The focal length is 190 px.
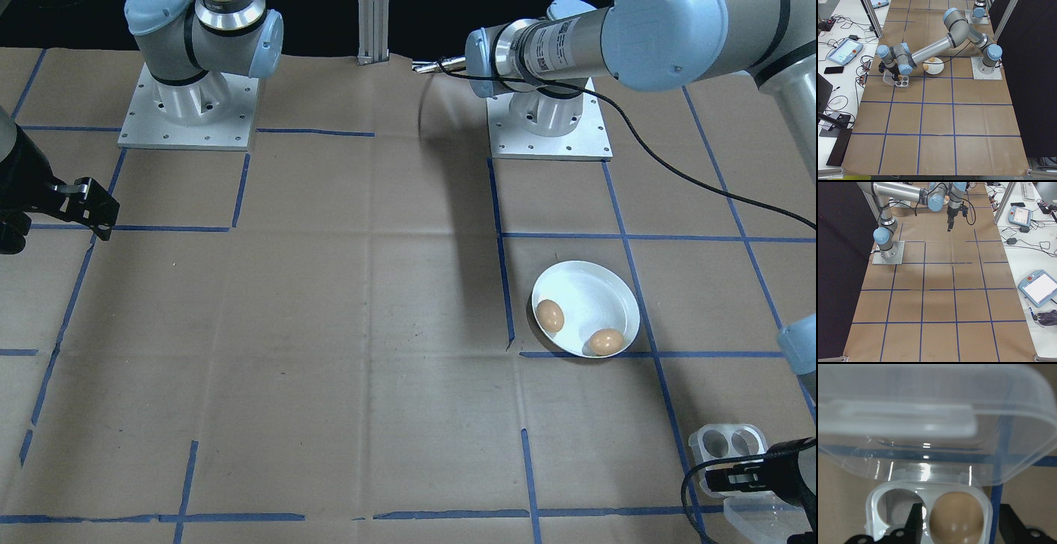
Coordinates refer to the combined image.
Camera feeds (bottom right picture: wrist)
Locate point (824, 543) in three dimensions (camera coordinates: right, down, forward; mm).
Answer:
(-123, 96, 211)

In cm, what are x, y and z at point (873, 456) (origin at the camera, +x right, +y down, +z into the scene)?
(-5.8, 0.2, 17.8)

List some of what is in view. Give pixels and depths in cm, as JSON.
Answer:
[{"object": "brown egg", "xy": [956, 520], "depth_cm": 12.9}]

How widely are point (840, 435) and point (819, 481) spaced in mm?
54

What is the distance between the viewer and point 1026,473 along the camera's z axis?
0.570 feet

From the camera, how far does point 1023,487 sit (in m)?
0.178

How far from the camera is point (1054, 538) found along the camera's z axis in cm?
19.2

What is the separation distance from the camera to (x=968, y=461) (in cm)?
17.1

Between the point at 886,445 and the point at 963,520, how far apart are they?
0.305 feet

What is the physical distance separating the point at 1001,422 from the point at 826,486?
6.87 inches

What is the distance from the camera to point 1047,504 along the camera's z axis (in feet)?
0.596

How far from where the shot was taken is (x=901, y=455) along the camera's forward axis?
17.5cm

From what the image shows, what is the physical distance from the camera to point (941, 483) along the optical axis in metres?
0.145

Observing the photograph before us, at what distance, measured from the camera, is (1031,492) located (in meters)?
0.179

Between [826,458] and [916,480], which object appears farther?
[826,458]

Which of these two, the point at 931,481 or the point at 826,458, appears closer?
the point at 931,481

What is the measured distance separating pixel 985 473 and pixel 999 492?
24 mm

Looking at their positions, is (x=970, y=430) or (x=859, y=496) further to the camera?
(x=859, y=496)
